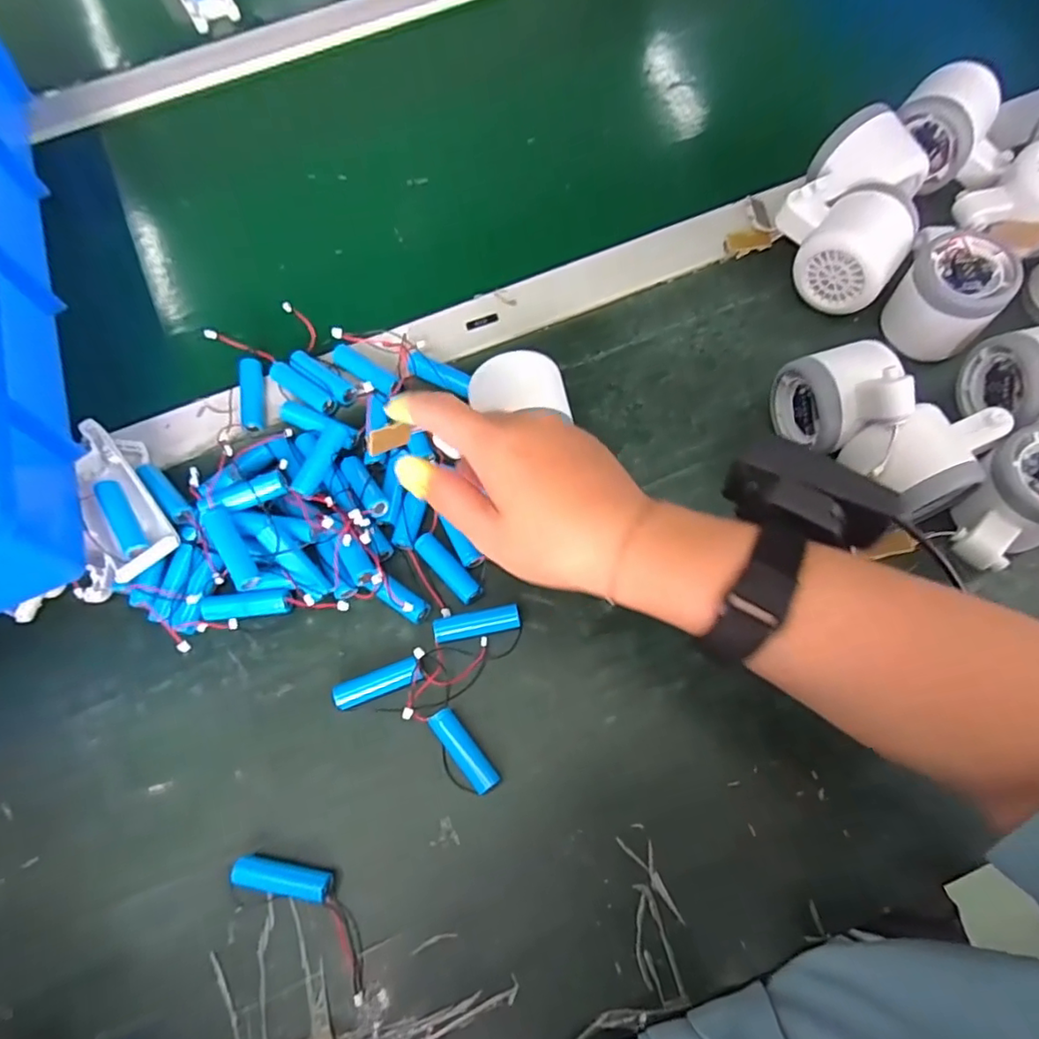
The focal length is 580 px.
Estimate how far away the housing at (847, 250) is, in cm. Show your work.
Opposite edges: (901, 193), (809, 306)
Actual size ≈ 9.7 cm
Size in pixels = √((901 - 809)² + (306 - 193)²) = 146 px
Distance = focal length × actual size / size in pixels = 580 × 9.7 / 146 = 38.5 cm
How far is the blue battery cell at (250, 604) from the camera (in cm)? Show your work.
Opposite edges: (199, 611), (290, 599)
Actual size ≈ 5.5 cm
Size in pixels = √((290 - 199)² + (611 - 599)²) = 92 px
Distance = focal length × actual size / size in pixels = 580 × 5.5 / 92 = 34.7 cm
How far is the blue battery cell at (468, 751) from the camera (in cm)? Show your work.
Opposite edges: (434, 713), (491, 790)
Actual size ≈ 5.3 cm
Size in pixels = √((491 - 434)² + (790 - 713)²) = 96 px
Distance = focal length × actual size / size in pixels = 580 × 5.3 / 96 = 32.0 cm
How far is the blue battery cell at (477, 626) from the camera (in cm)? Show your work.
Opposite edges: (433, 633), (520, 615)
Actual size ≈ 5.3 cm
Size in pixels = √((520 - 433)² + (633 - 615)²) = 89 px
Distance = focal length × actual size / size in pixels = 580 × 5.3 / 89 = 34.5 cm
